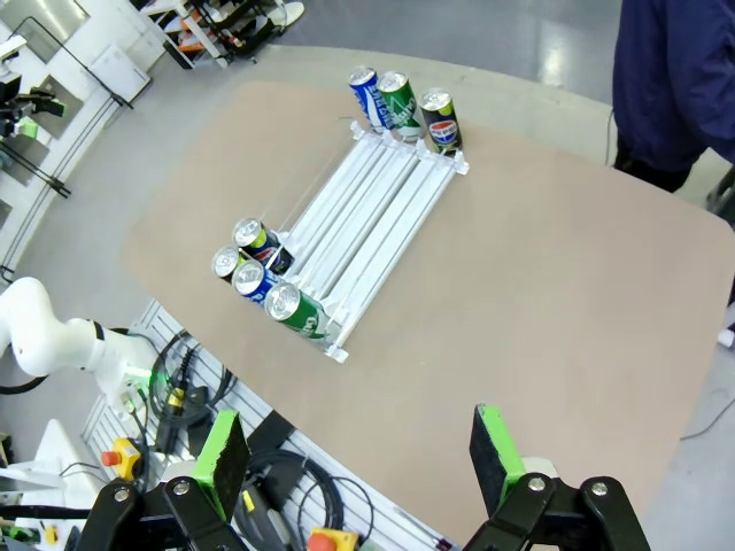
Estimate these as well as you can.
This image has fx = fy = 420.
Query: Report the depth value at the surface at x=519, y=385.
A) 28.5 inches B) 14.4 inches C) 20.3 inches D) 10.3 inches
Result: C) 20.3 inches
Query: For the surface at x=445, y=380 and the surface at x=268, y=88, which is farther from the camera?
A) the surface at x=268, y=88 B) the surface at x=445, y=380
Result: A) the surface at x=268, y=88
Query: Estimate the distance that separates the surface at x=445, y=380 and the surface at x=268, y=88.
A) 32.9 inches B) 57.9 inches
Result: A) 32.9 inches
